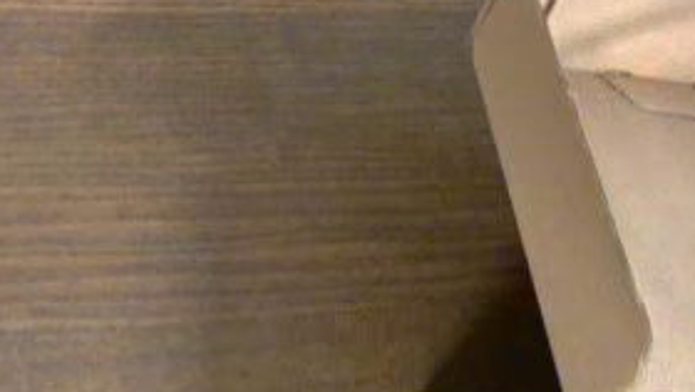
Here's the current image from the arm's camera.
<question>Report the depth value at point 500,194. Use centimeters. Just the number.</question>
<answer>30.8</answer>
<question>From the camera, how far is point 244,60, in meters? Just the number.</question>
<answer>0.281</answer>
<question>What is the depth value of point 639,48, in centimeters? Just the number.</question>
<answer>26.7</answer>
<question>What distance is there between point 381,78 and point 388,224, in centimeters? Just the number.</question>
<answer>5.3</answer>
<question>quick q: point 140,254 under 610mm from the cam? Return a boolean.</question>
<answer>true</answer>
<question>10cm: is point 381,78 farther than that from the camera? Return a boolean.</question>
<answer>true</answer>
